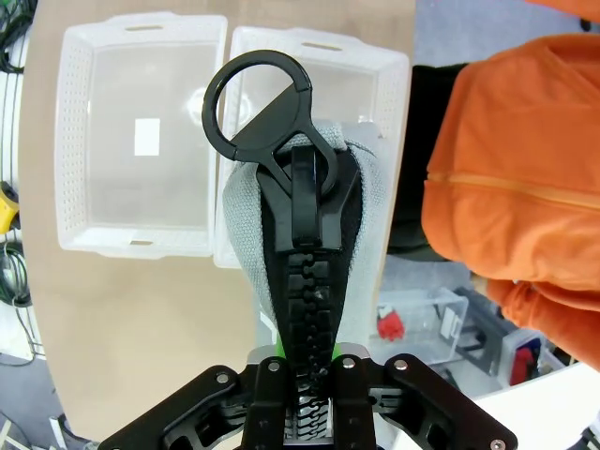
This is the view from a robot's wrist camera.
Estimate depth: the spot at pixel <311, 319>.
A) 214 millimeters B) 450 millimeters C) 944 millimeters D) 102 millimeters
D) 102 millimeters
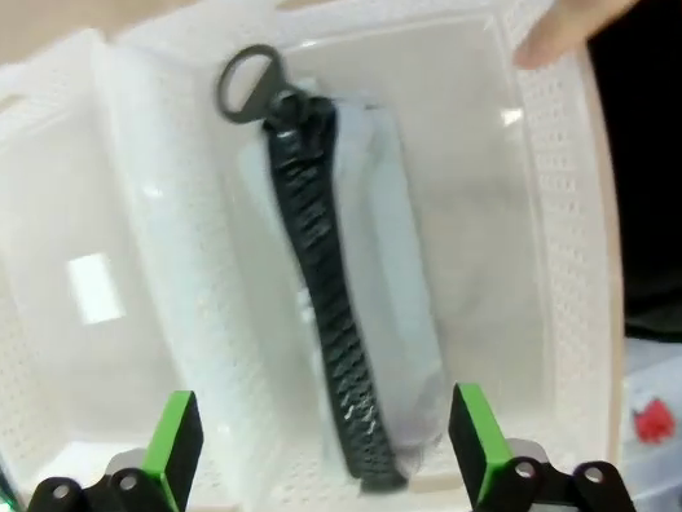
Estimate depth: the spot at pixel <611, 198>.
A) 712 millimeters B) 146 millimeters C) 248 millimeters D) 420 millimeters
C) 248 millimeters
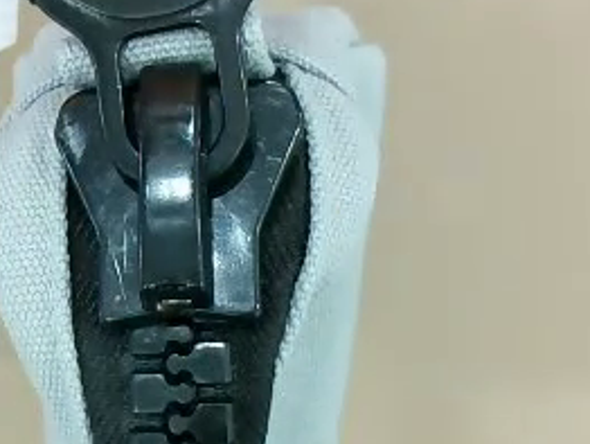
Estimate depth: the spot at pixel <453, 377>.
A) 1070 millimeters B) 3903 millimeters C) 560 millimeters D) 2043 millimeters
C) 560 millimeters
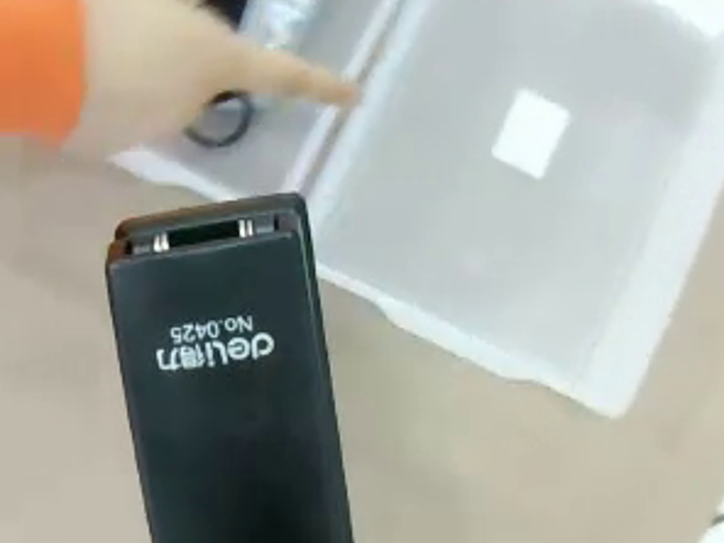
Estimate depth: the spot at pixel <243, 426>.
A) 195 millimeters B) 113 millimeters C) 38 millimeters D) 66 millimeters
B) 113 millimeters
